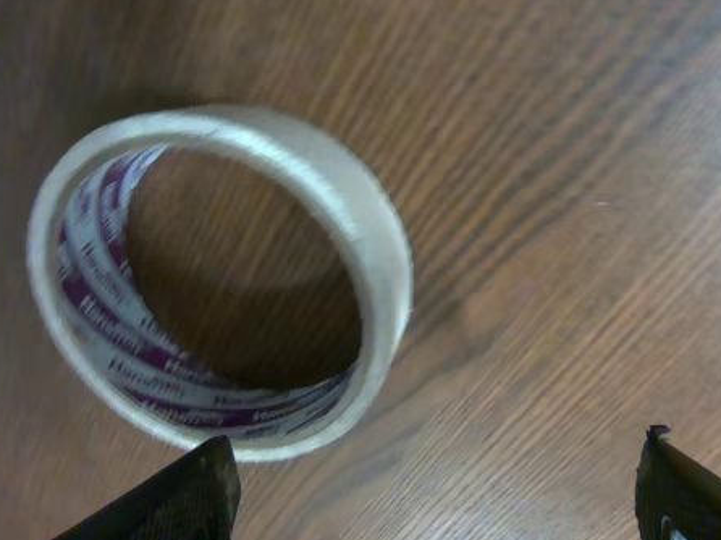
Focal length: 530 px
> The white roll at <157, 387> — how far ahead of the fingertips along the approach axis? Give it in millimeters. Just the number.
46
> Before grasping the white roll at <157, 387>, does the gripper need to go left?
Yep.
